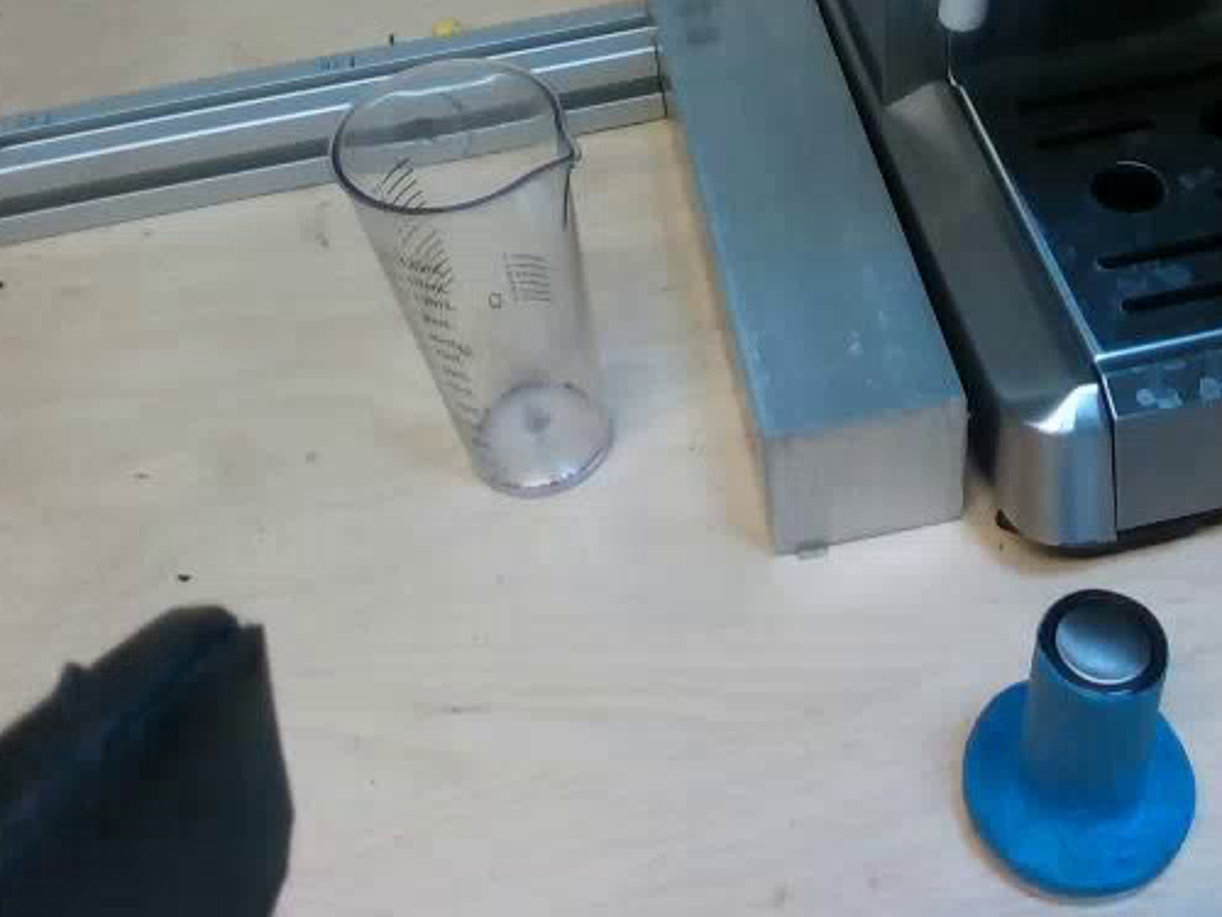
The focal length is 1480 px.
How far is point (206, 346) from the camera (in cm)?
45.8
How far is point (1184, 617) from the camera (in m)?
0.370
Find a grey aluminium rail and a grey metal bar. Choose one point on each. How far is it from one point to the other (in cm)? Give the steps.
Grey aluminium rail: pixel (289, 113), depth ≈ 48.3 cm
Grey metal bar: pixel (790, 209), depth ≈ 40.3 cm
Gap across the image ≈ 16.5 cm
Depth gap = 48.3 − 40.3 = 8.0 cm
Straight-line distance = √(gap across the image² + depth gap²) = √(16.5² + 8.0²) = 18.3 cm
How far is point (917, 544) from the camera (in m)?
0.390
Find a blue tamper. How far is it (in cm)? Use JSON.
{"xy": [1081, 747], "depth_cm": 30.8}
